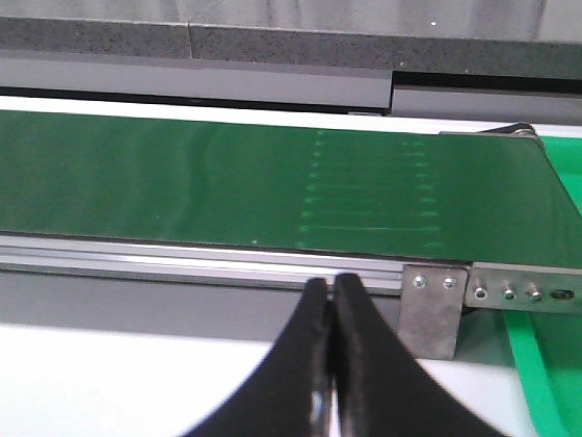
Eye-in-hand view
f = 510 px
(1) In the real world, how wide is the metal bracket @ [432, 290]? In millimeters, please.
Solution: 33 millimeters or so.
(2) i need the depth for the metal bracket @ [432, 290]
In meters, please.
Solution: Estimated at 0.276 meters.
